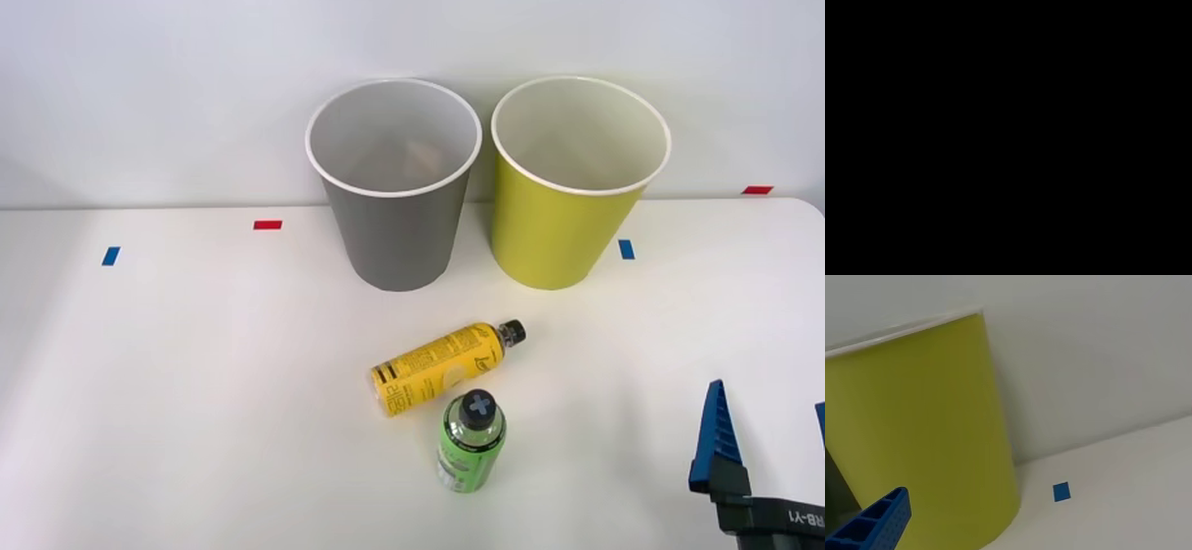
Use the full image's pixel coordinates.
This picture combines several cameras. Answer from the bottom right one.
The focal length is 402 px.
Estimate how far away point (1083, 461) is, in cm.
52.7
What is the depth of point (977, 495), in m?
0.40
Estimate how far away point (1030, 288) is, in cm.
50.2
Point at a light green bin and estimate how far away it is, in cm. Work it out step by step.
Location: (918, 449)
Edges: (835, 463), (1006, 426)
Size in pixels = sqrt((1006 - 835)**2 + (463 - 426)**2) = 175 px
Actual size ~ 16.8 cm
Depth = focal length * actual size / size in pixels = 402 * 16.8 / 175 = 38.6 cm
